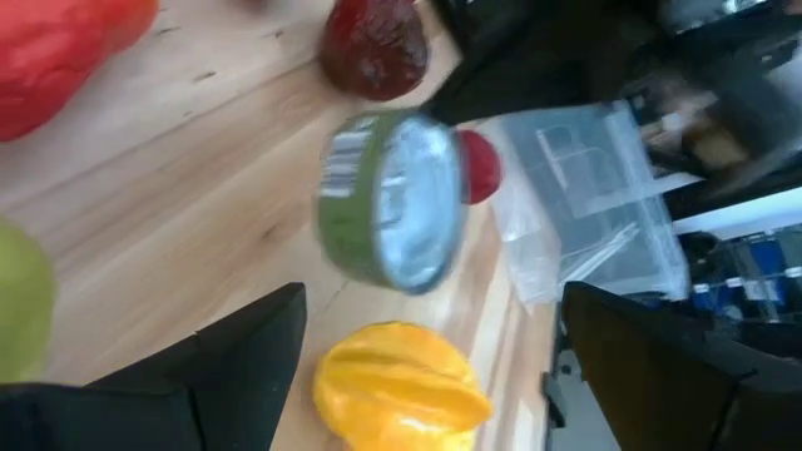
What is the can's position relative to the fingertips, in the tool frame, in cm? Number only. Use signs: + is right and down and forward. (-1.4, -1.9, 6.0)
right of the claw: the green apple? No.
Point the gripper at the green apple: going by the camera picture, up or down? up
